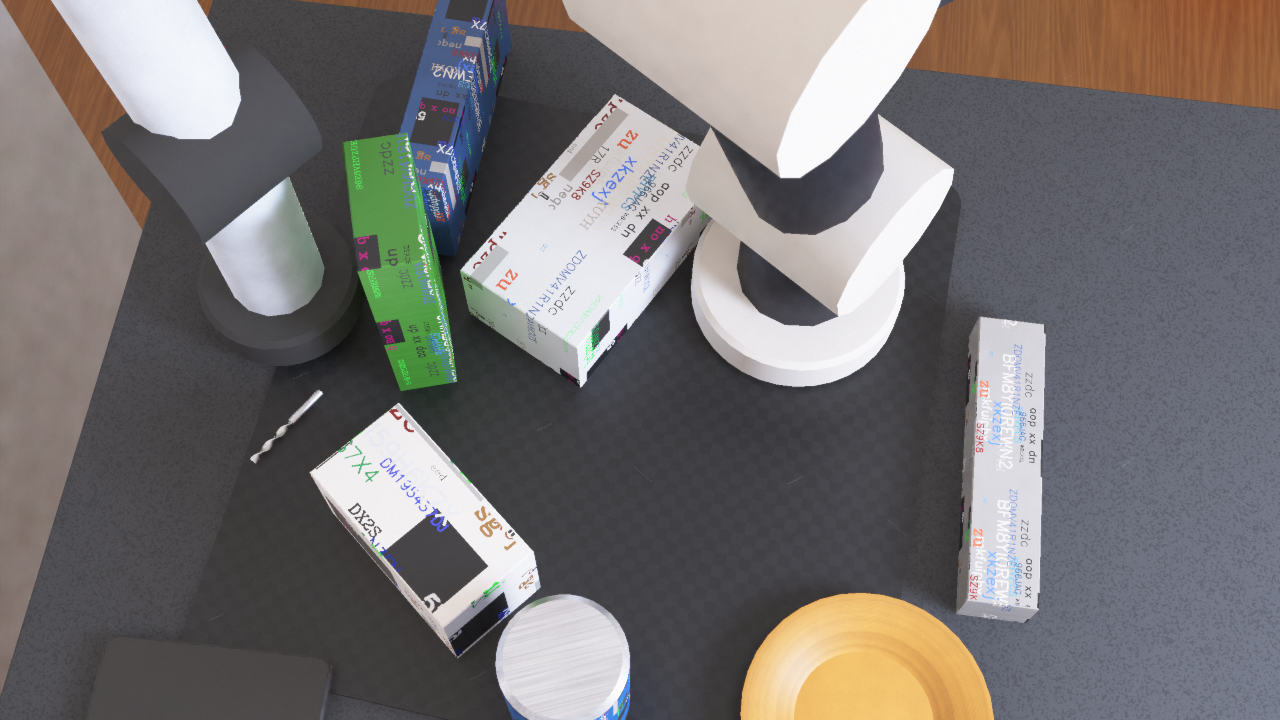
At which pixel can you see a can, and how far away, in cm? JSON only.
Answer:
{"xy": [564, 662], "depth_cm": 81.0}

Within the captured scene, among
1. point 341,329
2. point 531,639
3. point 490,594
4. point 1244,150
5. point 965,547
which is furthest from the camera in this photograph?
point 1244,150

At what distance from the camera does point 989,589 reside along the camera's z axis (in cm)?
90.8

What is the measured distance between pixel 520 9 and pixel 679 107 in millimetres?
904

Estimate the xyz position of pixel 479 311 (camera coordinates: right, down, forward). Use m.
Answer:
(-0.109, -0.033, 1.002)

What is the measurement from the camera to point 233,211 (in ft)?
2.720

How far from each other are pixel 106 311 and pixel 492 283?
0.685 m

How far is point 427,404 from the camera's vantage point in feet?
3.250

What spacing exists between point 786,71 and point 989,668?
1.643 feet

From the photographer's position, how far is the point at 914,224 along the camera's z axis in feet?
2.903

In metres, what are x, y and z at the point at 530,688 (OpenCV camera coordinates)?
(-0.060, 0.179, 0.804)

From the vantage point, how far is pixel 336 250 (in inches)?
39.30

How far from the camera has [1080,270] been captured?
103.8 centimetres

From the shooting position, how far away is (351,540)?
95.2 cm

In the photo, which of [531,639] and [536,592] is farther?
[536,592]

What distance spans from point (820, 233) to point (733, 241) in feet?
0.546

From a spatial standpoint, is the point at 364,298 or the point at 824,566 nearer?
the point at 824,566

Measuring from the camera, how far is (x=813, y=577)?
944 millimetres
